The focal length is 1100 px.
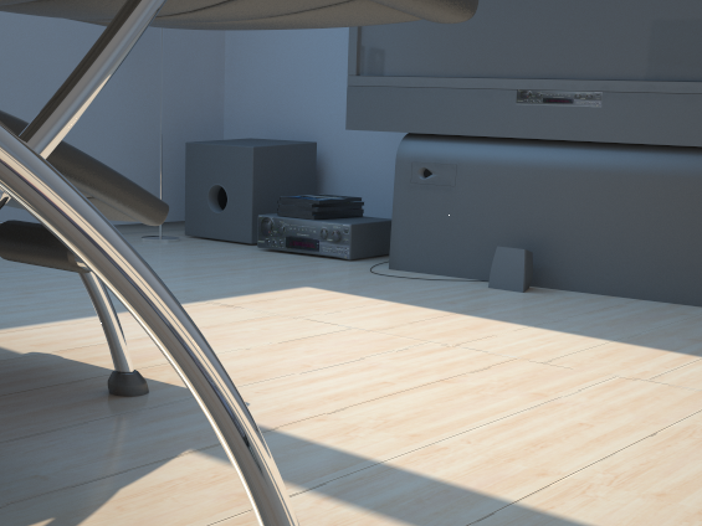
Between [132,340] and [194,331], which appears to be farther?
[132,340]

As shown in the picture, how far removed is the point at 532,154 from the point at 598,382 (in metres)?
1.53

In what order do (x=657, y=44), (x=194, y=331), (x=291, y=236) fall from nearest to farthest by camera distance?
(x=194, y=331), (x=657, y=44), (x=291, y=236)

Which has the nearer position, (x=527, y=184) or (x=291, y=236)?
(x=527, y=184)

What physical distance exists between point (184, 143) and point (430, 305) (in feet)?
7.31

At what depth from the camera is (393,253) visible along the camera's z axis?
13.1 feet

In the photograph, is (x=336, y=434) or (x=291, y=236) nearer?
(x=336, y=434)

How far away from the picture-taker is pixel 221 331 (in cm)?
272

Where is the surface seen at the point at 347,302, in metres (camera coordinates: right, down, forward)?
(-0.01, 0.12, 3.24)

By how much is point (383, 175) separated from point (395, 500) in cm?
327

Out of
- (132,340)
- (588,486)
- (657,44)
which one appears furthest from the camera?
(657,44)

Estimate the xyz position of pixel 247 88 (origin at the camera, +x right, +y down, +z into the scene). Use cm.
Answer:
(-47, -81, 517)

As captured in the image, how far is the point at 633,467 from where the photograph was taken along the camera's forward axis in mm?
1715

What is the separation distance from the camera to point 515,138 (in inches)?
149

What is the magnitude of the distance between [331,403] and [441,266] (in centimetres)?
189

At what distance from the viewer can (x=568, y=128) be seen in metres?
3.63

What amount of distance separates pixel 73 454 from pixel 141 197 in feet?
2.03

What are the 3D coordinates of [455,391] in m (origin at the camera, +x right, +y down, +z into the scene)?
(0.21, 0.26, 2.18)

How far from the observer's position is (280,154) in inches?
184

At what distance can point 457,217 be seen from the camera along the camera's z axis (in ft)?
12.6

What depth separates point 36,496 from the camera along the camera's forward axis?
1.51m

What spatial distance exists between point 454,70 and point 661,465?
2.36 metres

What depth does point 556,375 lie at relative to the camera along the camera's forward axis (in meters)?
2.36
